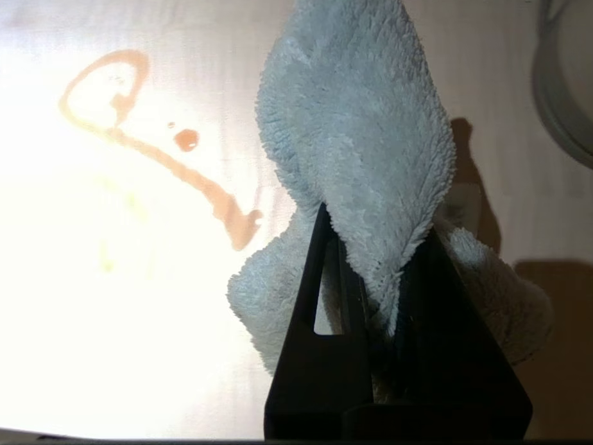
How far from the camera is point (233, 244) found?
32.0 centimetres

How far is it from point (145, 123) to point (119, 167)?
1.62 inches

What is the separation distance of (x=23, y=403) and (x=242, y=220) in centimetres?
22.5

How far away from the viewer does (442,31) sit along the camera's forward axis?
298 millimetres

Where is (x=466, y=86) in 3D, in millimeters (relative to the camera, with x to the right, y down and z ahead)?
(124, -99, 291)

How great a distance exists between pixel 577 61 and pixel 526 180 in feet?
0.296

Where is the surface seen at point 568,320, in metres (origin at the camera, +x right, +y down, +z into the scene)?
(0.184, 0.067, 0.261)

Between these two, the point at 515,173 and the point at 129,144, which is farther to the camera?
the point at 129,144

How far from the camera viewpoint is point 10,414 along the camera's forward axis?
34.6 centimetres

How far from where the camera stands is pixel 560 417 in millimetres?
256

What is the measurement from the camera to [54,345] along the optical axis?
13.55 inches

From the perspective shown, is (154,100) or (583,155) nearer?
(583,155)

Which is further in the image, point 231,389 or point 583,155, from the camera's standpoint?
point 231,389

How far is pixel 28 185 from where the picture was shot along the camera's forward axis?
364mm

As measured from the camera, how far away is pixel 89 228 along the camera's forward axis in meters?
0.348

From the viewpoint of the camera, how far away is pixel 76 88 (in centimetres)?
36.3

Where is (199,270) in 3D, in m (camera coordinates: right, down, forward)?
(-0.073, 0.037, 0.324)

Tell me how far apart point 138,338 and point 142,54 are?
0.745 feet

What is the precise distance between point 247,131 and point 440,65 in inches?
6.04

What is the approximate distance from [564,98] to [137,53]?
0.320m

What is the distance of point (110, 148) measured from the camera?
351 mm
